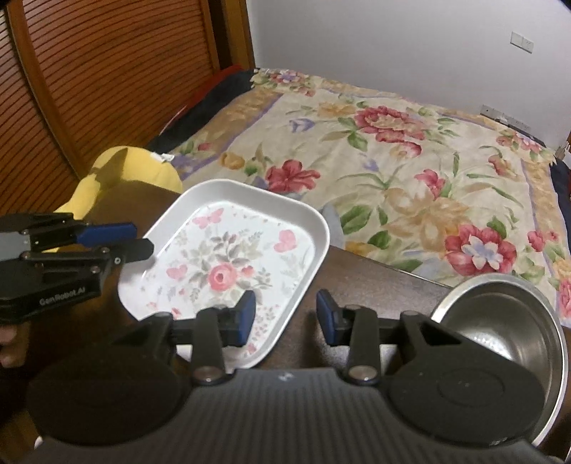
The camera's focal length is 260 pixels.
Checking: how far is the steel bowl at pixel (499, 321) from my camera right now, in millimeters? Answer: 135 mm.
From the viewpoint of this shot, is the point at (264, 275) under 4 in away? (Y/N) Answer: N.
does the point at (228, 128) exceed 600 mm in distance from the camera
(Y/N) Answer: Y.
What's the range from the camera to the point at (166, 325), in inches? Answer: 3.2 in.
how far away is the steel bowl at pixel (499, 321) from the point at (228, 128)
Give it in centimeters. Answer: 85.9 cm.
